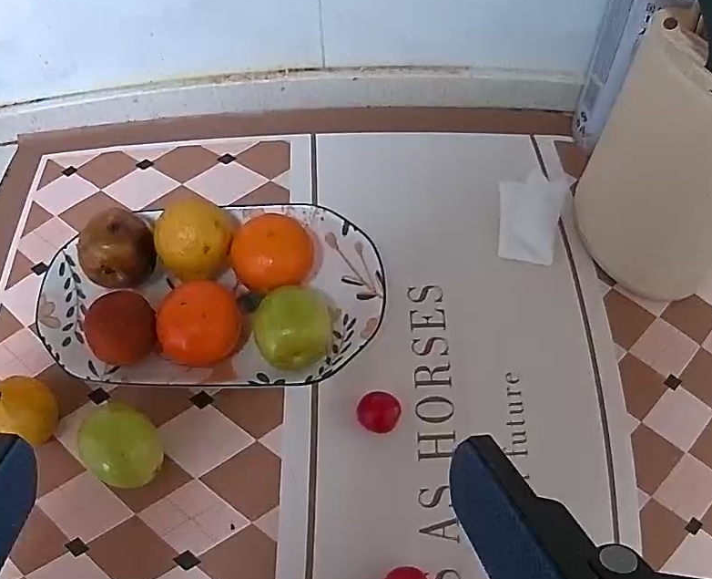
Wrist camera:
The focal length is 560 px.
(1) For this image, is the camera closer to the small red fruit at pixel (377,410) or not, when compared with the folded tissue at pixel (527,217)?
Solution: yes
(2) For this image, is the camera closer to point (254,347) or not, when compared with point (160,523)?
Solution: no
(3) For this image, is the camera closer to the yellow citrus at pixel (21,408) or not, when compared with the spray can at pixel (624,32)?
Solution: yes
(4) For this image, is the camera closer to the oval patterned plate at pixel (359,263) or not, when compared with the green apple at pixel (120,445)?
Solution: no
